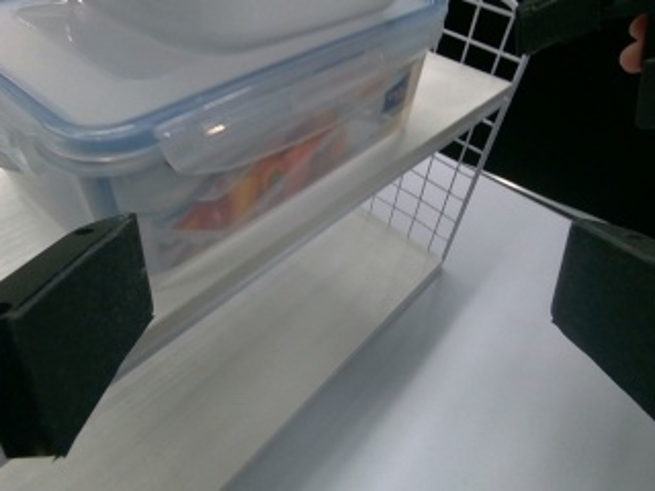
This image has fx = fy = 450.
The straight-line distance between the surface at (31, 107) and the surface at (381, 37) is 0.129m.
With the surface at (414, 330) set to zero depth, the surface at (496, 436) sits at -0.062m.
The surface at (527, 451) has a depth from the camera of 0.338m.
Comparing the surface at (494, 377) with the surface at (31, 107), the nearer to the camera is the surface at (31, 107).
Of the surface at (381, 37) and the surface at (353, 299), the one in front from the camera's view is the surface at (381, 37).
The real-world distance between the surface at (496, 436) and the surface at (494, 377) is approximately 0.052m.
